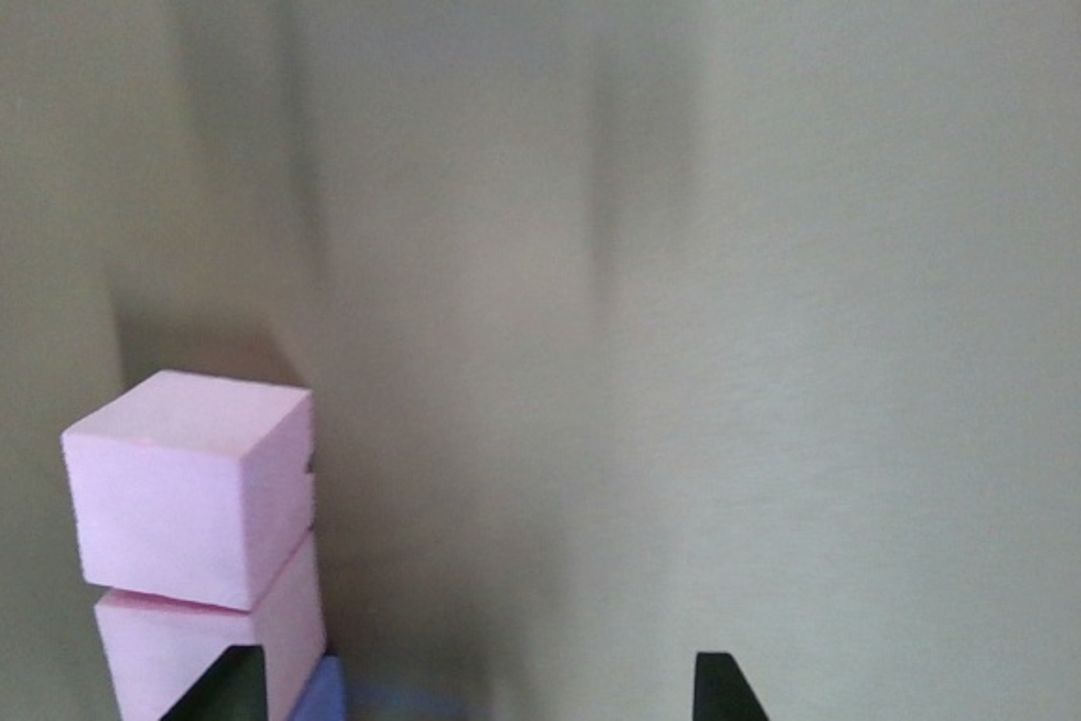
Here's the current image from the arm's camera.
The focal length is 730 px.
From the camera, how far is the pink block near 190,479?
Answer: 231mm
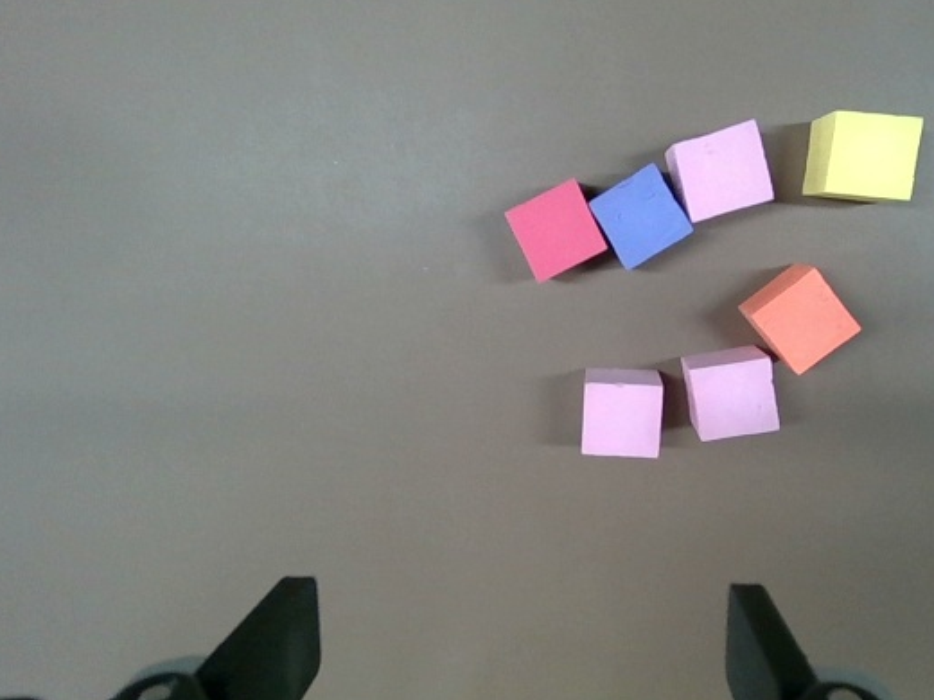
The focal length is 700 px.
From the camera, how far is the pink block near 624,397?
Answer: 555mm
